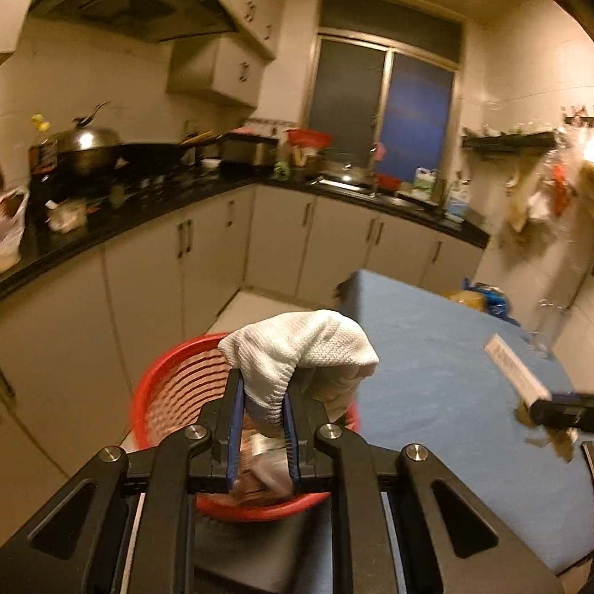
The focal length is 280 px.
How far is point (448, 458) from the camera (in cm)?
25.4
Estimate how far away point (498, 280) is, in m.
1.072
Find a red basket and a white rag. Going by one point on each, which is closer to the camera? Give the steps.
Red basket: at (190, 376), depth: about 29.7 cm
White rag: at (327, 341), depth: about 11.0 cm
Depths: 11.0 < 29.7
Closer: white rag
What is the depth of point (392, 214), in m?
1.374
